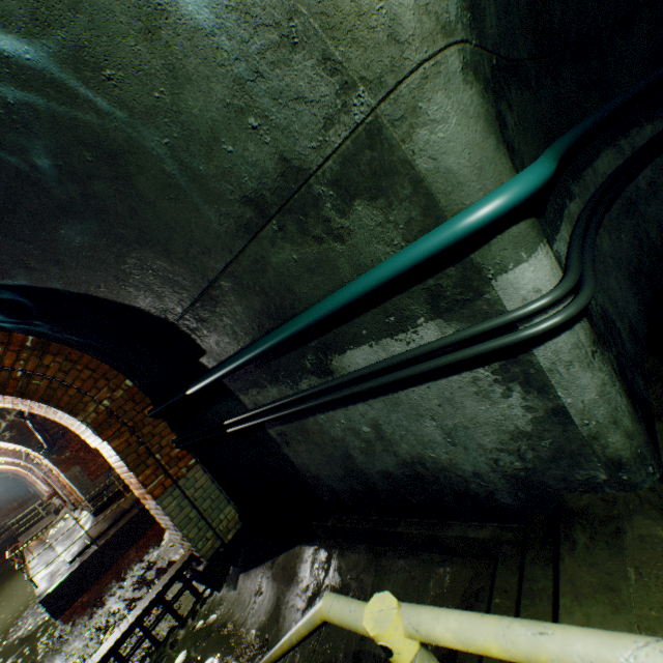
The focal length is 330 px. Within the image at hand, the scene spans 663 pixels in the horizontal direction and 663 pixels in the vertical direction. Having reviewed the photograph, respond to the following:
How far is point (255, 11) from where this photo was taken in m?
1.25

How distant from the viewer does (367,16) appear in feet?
3.94

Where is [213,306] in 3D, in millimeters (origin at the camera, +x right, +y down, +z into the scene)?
(-945, -204, 2664)

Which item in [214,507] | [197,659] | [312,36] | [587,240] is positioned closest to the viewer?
[312,36]

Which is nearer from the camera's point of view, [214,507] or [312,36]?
[312,36]

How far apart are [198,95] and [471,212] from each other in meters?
1.34

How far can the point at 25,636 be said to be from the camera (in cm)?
2100

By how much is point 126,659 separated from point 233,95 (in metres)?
5.67

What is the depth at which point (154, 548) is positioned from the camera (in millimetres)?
10195

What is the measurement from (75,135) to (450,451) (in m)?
2.85

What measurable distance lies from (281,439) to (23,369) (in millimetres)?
3116

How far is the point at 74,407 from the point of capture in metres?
4.06

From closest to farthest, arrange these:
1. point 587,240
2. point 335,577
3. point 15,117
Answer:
point 15,117 < point 587,240 < point 335,577

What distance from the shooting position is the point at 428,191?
1.48 meters

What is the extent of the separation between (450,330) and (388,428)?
0.97 meters

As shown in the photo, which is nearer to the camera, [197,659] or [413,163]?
[413,163]

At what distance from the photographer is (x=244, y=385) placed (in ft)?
10.3

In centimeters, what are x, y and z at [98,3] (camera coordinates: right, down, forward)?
(-90, -126, 128)

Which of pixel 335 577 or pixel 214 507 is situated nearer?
pixel 335 577

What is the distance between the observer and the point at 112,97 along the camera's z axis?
157cm

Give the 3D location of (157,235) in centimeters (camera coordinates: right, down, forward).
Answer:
(-120, -66, 229)

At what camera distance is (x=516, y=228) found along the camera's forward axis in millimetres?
1458

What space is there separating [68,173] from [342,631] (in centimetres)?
397
